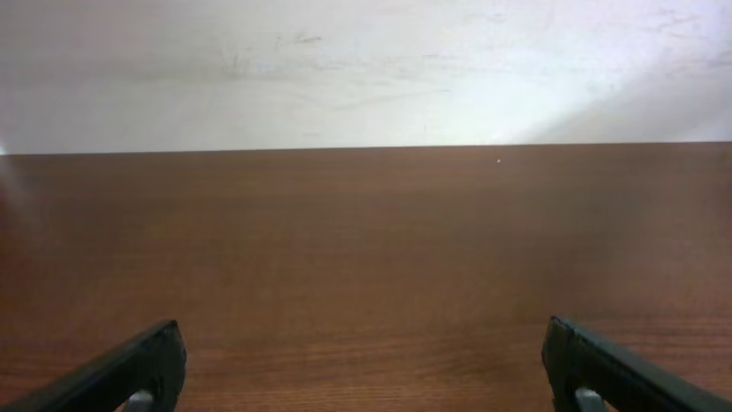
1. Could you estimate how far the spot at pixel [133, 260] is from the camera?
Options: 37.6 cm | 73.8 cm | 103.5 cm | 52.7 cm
37.6 cm
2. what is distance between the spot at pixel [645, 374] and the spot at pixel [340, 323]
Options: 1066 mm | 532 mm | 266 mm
266 mm
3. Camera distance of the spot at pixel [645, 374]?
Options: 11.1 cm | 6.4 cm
6.4 cm
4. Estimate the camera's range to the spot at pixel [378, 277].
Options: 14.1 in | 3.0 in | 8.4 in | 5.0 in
14.1 in
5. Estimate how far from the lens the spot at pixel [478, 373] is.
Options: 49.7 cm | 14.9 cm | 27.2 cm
27.2 cm
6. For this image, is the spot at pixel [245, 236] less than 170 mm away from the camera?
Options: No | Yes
No
